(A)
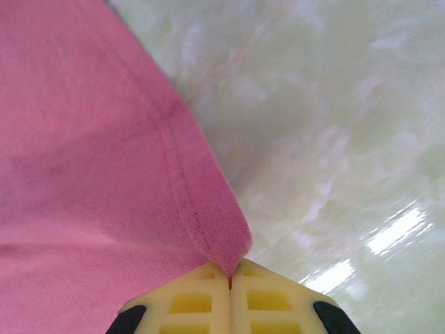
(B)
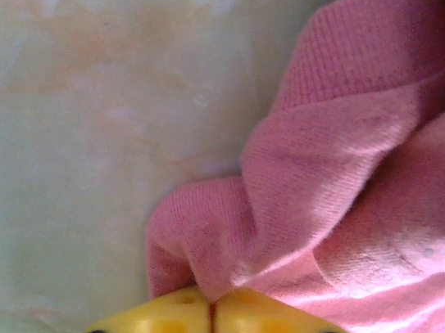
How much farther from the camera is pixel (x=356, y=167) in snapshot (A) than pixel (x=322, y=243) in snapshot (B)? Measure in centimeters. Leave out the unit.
5.6
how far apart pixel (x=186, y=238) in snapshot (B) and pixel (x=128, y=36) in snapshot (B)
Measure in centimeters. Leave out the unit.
4.4
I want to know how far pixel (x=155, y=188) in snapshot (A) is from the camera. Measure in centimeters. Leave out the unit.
15.1
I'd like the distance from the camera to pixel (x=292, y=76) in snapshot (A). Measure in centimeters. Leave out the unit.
13.5
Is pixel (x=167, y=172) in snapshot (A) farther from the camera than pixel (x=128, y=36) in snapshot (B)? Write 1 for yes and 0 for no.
1
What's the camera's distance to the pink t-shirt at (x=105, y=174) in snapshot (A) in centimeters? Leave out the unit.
16.0
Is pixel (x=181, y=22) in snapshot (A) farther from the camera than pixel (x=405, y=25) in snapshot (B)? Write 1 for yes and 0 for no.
1
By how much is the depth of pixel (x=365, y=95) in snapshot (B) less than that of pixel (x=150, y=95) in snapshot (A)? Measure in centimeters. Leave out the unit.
9.0
